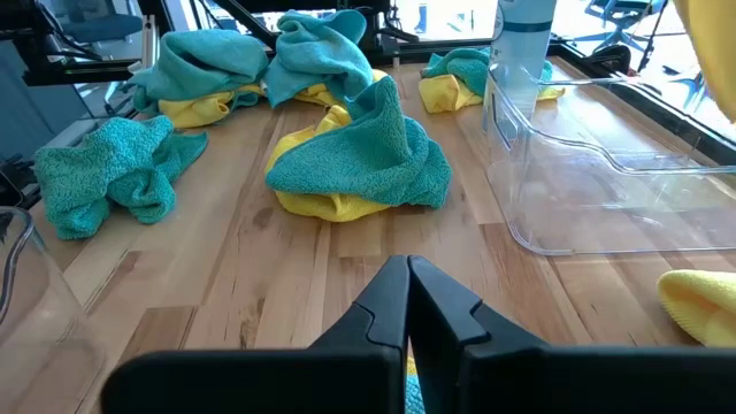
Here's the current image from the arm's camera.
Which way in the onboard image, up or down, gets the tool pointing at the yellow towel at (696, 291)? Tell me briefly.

Head down to aim at the yellow towel at (696, 291).

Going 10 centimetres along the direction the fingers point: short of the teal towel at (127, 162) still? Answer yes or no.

yes

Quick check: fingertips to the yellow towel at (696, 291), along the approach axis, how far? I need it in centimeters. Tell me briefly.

10 centimetres forward.

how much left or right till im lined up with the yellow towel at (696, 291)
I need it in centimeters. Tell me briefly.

Should be 19 centimetres to the right.

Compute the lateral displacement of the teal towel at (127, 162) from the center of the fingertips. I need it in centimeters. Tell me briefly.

About 24 centimetres to the left, I think.

